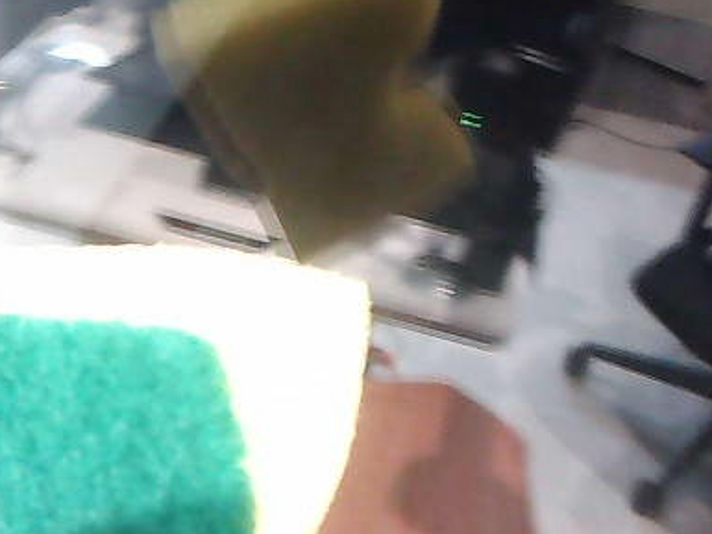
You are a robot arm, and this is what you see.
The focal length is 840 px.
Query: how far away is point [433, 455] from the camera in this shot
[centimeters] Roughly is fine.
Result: 81 centimeters
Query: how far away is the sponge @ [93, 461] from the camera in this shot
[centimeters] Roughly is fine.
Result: 9 centimeters
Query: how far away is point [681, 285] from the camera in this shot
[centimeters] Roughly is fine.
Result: 167 centimeters
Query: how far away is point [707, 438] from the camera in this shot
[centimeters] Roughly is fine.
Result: 181 centimeters
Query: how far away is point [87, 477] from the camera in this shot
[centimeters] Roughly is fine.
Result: 9 centimeters
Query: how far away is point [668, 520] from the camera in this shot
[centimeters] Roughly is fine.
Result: 176 centimeters
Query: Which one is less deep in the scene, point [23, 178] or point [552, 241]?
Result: point [23, 178]
